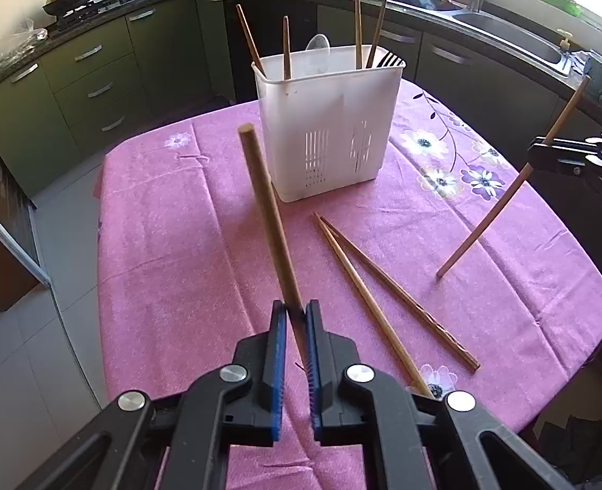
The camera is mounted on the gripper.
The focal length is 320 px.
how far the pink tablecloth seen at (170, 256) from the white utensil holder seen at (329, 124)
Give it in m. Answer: 0.217 metres
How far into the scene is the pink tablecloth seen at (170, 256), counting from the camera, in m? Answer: 0.334 metres
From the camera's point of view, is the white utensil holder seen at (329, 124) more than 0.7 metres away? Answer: Nope
